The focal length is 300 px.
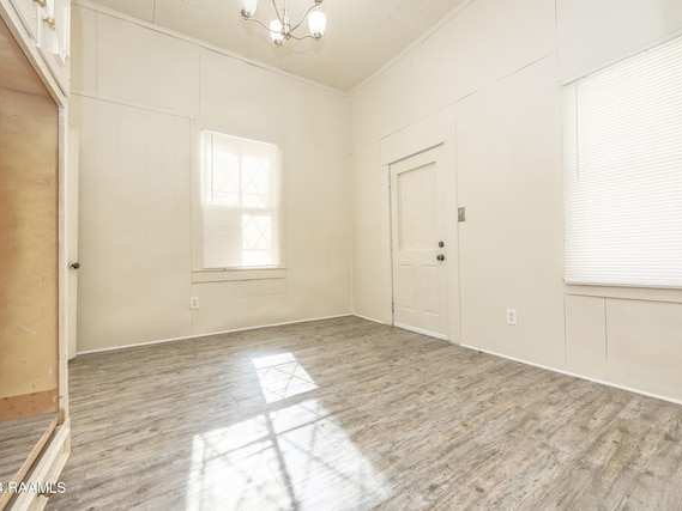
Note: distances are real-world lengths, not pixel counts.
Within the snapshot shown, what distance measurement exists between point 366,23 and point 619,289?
3.22 meters

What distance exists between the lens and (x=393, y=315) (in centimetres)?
373

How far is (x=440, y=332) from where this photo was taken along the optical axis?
10.2 feet

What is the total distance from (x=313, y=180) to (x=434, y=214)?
173cm

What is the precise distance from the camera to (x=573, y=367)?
2.14 metres

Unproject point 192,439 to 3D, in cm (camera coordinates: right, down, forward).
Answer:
(-72, 90, 147)

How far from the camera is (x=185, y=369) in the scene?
2379 mm

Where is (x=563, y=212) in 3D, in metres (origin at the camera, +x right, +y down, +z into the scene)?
(1.62, -0.31, 2.18)

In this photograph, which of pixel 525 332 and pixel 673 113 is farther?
pixel 525 332

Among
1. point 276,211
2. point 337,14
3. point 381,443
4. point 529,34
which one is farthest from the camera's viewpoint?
point 276,211

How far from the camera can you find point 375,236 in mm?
3970

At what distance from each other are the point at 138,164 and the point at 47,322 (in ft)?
7.45

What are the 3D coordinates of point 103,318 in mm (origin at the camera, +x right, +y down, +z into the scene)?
(-2219, 597, 2839)

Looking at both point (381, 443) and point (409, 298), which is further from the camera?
point (409, 298)

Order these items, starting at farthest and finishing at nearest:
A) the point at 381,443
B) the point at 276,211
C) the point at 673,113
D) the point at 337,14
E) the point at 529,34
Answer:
the point at 276,211, the point at 337,14, the point at 529,34, the point at 673,113, the point at 381,443

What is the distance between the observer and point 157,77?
3.14 meters

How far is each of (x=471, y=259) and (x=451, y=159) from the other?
0.99 m

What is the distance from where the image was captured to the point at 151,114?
309cm

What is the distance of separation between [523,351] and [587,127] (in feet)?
5.61

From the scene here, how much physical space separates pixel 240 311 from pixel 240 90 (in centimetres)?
262

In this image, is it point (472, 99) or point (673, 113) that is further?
point (472, 99)

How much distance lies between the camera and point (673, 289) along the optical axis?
1743mm

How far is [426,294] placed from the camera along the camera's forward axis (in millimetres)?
3306
